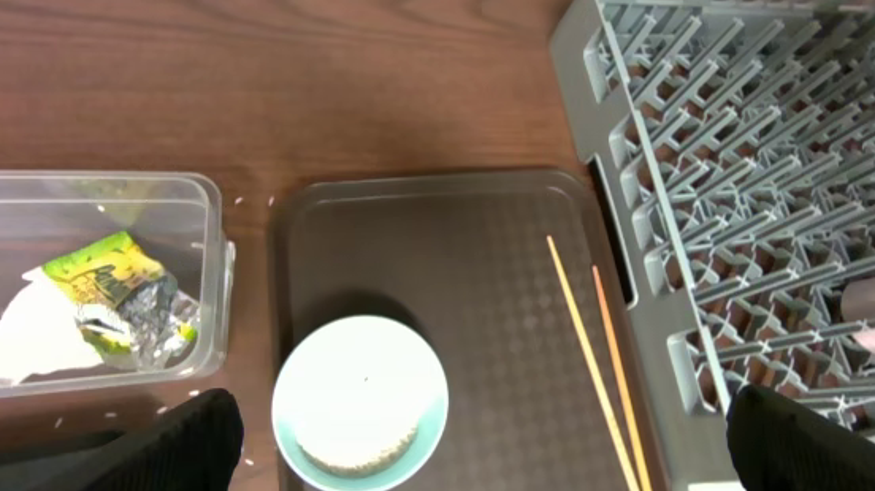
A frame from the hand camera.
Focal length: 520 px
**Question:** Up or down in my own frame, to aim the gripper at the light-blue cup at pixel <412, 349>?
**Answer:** down

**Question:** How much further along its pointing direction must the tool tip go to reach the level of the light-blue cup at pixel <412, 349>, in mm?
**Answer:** 236 mm

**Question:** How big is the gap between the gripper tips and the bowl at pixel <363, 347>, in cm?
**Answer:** 31.3 cm

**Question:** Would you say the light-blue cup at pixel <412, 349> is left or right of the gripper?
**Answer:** left

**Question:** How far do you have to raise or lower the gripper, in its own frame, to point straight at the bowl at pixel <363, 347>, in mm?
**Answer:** 178 mm down

